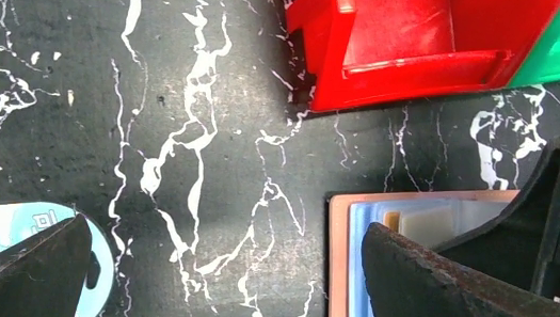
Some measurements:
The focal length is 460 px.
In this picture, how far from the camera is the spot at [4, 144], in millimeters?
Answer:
241 millimeters
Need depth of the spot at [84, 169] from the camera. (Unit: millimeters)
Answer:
253 millimeters
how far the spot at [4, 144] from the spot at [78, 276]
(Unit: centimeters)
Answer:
14.8 centimeters
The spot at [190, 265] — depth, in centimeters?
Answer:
26.9 centimeters
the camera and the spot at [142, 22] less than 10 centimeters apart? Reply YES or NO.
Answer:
NO
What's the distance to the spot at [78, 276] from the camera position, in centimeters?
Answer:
13.3 centimeters
